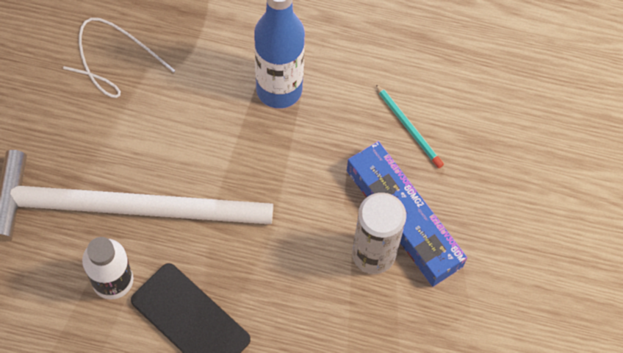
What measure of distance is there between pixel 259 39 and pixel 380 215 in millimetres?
256

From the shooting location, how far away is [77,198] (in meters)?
1.42

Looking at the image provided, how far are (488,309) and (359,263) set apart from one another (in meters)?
0.16

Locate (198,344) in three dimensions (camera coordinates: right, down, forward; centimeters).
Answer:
(-13.1, 19.5, 137.0)

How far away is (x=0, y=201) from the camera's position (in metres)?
1.42

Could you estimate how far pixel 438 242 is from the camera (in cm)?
139.8

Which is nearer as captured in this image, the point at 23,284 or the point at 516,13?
the point at 23,284

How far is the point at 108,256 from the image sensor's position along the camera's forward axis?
1.31 metres

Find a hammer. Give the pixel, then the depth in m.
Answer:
[112,201], 1.420 m

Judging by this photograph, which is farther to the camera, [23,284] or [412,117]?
[412,117]

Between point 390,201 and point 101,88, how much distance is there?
1.413 ft

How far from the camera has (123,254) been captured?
134.0cm

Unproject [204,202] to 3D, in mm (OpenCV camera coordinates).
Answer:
(-129, 32, 1423)

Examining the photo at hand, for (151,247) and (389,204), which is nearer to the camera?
(389,204)

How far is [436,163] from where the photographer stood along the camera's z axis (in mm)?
1471

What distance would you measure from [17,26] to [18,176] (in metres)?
0.23

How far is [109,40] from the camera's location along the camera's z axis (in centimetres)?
153.8

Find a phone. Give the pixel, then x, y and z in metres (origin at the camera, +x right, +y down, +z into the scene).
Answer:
(188,314), at (-0.145, 0.162, 1.384)

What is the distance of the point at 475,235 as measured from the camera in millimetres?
1442
